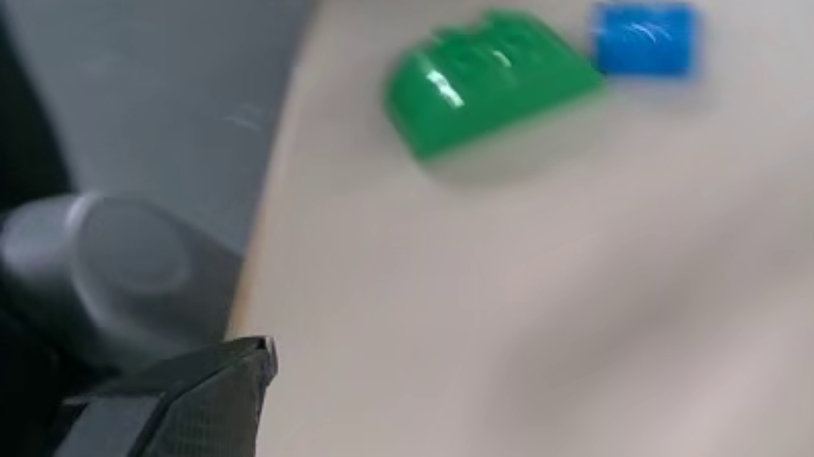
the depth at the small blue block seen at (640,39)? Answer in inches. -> Approx. 9.9 in.
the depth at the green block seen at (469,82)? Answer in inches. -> Approx. 9.3 in.
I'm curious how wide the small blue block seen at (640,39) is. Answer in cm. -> Approx. 3.1 cm.
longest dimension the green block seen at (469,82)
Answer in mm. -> Approx. 58 mm.
